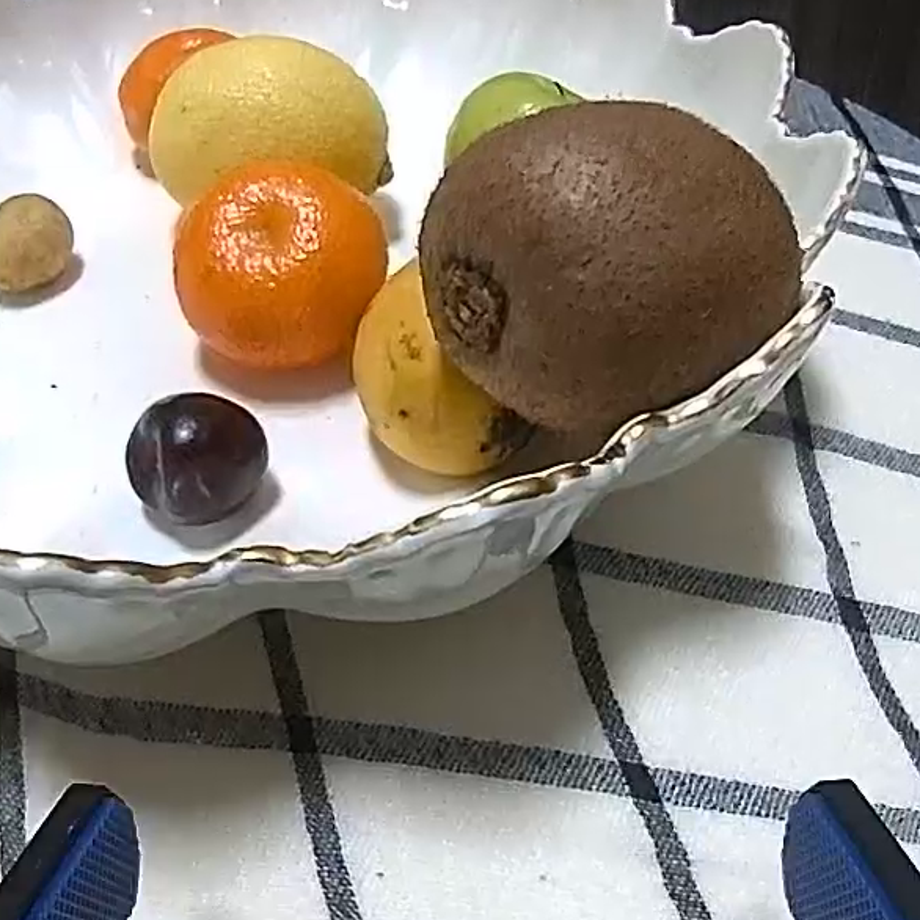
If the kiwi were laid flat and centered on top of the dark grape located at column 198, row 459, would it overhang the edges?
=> Yes.
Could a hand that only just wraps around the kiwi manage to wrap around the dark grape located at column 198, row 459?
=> Yes.
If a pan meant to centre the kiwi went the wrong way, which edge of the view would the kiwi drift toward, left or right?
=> Right.
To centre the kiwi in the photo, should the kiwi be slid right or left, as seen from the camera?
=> Left.
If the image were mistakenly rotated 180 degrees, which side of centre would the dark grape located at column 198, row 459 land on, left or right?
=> Right.
